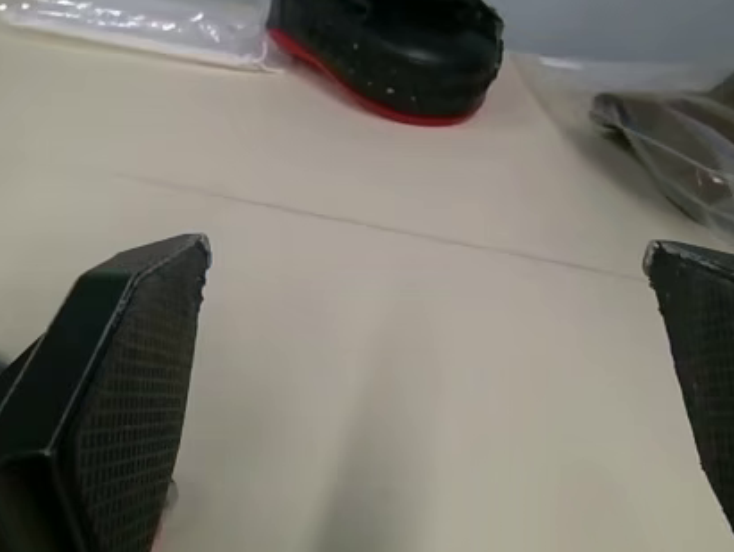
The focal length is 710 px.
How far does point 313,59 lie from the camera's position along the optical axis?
50.4cm

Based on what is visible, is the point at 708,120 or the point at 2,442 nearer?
the point at 2,442

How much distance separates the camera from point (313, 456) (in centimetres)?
22.6

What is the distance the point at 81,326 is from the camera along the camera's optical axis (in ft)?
0.222

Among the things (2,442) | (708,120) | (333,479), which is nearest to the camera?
(2,442)

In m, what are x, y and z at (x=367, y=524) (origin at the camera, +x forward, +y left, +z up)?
(0.209, 0.000, -0.071)

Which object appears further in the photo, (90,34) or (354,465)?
(90,34)

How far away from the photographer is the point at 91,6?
0.495 m

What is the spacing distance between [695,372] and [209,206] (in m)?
0.289

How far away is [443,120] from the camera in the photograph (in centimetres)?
49.0

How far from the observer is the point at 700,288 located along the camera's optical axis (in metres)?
0.089

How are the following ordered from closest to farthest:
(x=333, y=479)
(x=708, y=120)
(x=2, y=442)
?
(x=2, y=442)
(x=333, y=479)
(x=708, y=120)

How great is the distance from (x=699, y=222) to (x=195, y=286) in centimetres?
37.9

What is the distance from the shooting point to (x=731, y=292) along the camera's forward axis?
81 millimetres

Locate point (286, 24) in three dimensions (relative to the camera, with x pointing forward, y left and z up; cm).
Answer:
(51.1, 5.9, 18.7)

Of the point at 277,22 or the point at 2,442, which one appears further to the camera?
the point at 277,22

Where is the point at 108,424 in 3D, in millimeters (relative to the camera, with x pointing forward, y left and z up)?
(65, 24, -14)

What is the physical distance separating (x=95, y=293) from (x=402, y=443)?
17.7cm

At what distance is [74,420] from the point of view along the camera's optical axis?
59 millimetres

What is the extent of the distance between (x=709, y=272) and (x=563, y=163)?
15.64 inches

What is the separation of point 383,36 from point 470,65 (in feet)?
0.205

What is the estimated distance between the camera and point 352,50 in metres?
0.470
